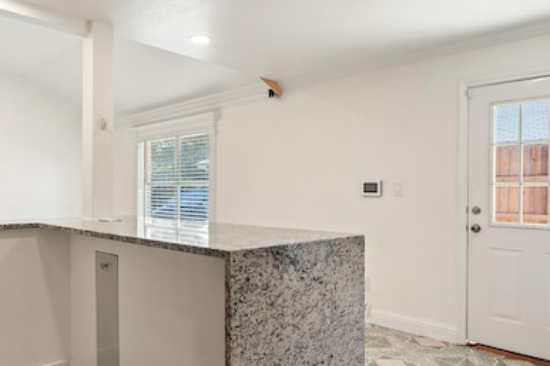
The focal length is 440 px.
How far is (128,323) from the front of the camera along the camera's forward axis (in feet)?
7.42

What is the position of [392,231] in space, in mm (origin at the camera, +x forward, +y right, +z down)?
(3798, 988, 415)

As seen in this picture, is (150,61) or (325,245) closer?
(325,245)

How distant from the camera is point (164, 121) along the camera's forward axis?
5.98 meters

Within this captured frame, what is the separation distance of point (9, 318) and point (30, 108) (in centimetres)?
427

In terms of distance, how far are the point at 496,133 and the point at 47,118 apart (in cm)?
562

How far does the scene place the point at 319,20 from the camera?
3.01 meters

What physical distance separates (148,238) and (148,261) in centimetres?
39

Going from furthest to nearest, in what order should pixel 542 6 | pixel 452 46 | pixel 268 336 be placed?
pixel 452 46 → pixel 542 6 → pixel 268 336

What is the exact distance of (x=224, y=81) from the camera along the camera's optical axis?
16.1 feet

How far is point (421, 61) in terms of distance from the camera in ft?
11.9

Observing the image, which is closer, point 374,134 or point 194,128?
point 374,134

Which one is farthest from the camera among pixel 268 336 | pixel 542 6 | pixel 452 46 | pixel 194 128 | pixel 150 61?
pixel 194 128

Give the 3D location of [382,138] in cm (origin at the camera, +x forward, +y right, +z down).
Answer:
(386, 91, -37)

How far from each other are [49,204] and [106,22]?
4.02 meters

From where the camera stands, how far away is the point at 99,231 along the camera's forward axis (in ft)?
6.86

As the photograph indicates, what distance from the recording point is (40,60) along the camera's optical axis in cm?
520

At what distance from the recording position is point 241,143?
5.02m

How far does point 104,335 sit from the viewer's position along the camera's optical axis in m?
2.45

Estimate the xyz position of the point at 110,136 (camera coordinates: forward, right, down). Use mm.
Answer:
(3168, -1194, -337)

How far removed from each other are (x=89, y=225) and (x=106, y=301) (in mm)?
436

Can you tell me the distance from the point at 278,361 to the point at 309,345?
184 mm

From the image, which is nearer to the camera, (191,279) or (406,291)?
(191,279)
